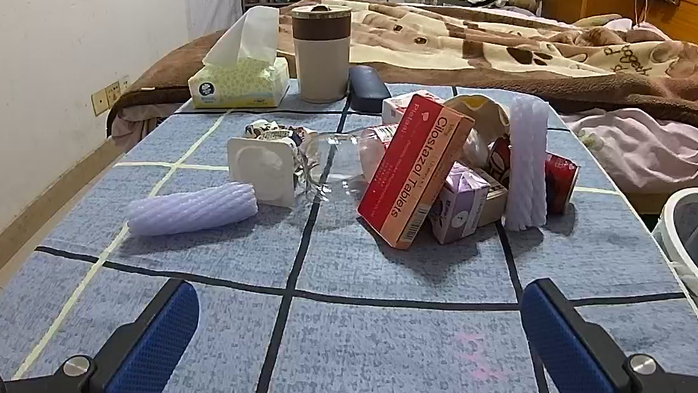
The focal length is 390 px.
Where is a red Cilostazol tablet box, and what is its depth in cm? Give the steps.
Pixel: (427, 143)
Endpoints: (380, 235), (445, 106)
Apparent size = sqrt((445 - 380)**2 + (235 - 106)**2) = 144 px
True size ~ 11.0 cm
Depth = focal length * true size / apparent size = 390 * 11.0 / 144 = 29.8 cm
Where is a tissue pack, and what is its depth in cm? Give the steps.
Pixel: (251, 82)
Endpoints: (238, 58), (240, 107)
Apparent size = sqrt((240 - 238)**2 + (107 - 58)**2) = 49 px
True size ~ 7.0 cm
Depth = focal length * true size / apparent size = 390 * 7.0 / 49 = 55.7 cm
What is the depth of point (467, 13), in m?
1.699
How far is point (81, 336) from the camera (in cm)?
20.1
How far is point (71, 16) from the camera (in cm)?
107.4
